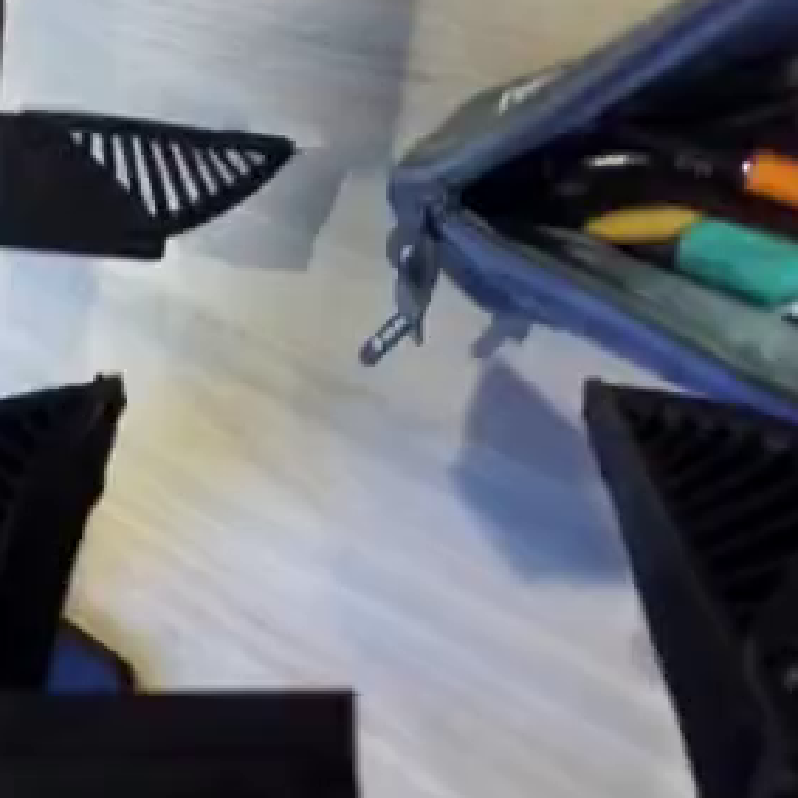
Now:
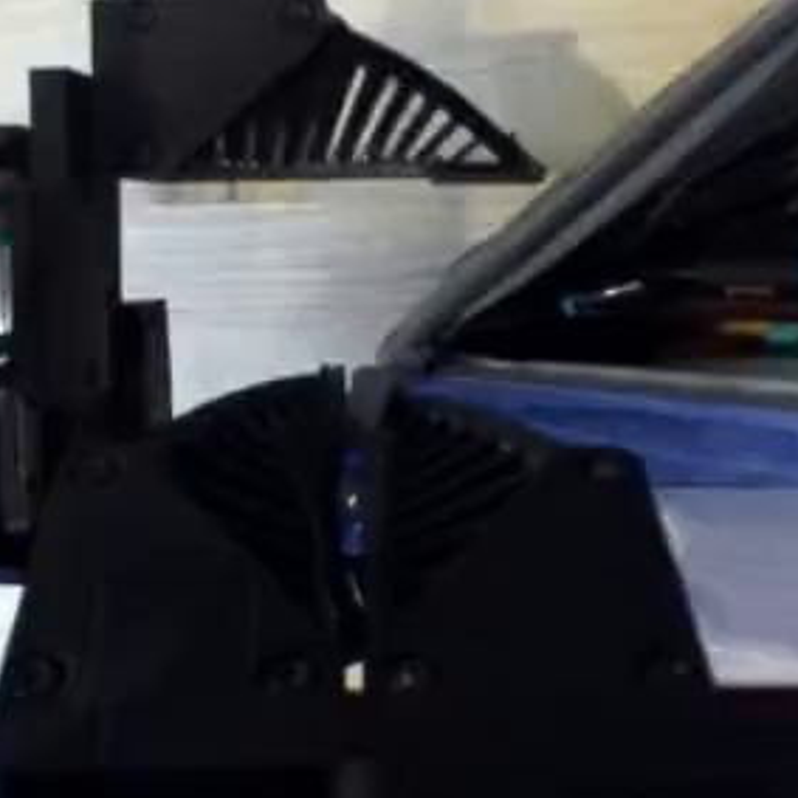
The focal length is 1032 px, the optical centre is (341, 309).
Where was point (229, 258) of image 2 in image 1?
[230, 8]
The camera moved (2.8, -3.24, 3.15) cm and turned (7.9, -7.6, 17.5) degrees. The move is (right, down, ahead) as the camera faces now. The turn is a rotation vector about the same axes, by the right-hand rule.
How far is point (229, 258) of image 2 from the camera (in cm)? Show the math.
Same point in image 1: (230, 8)
Lens distortion: small
Corrected for the turn = (230, 8) rotated by (-7.9, 7.6, -17.5) degrees = (306, 182)
Disparity in x = 306 - 229 = 77 px
Pixels from centre = 306 - 341 = -35 px
Depth = (focal length * move right - pixels from centre * move ahead) / disparity = (1032 * 2.8 - (-35) * 3.15) / 77 = (2889.6 - (-110.25)) / 77 = 2999.85 / 77 = 39.0 cm
